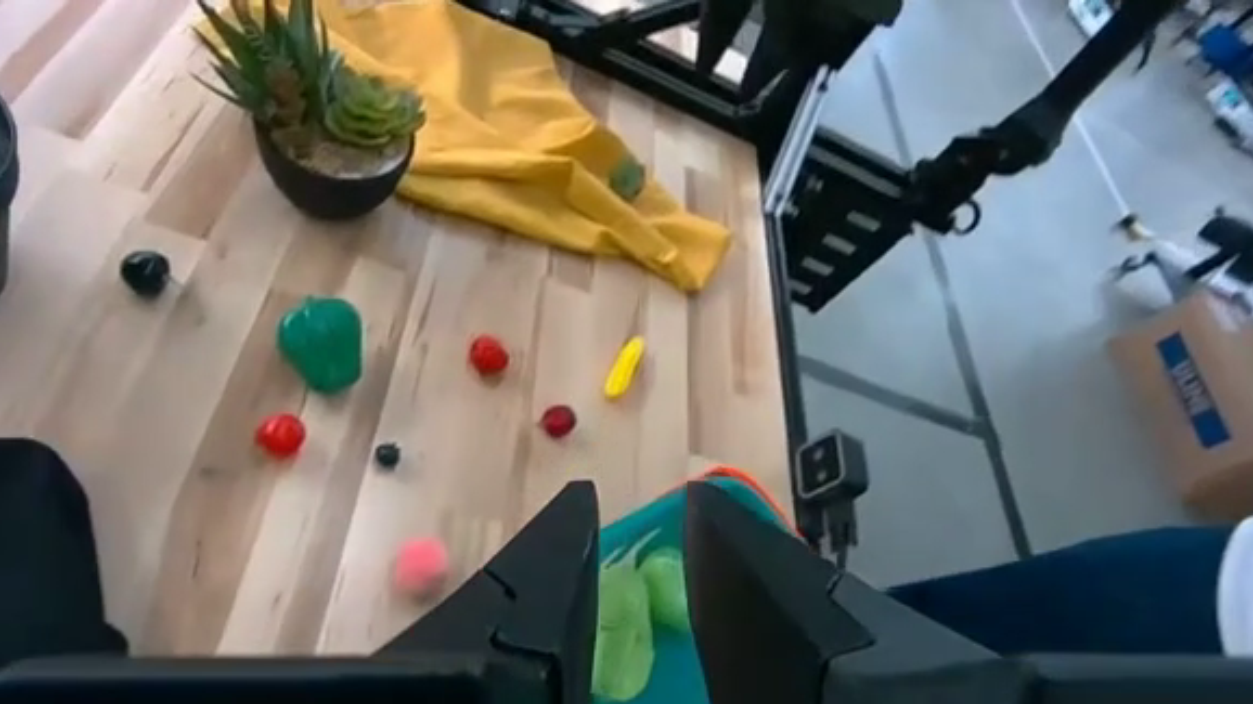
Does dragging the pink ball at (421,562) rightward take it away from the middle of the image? no
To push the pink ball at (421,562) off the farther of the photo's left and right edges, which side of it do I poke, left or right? left
